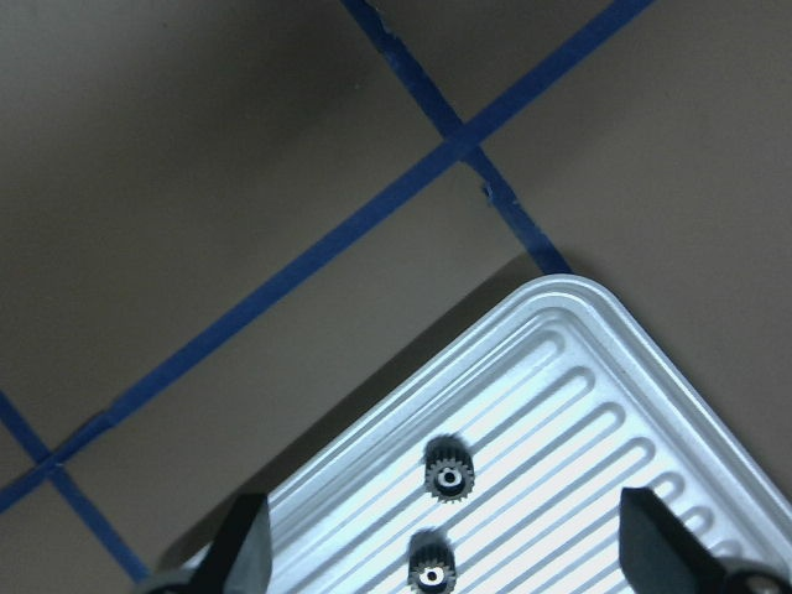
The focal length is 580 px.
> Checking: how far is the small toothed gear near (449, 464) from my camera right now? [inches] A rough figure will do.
about 9 inches
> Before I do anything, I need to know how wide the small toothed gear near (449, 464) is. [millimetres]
about 20 millimetres
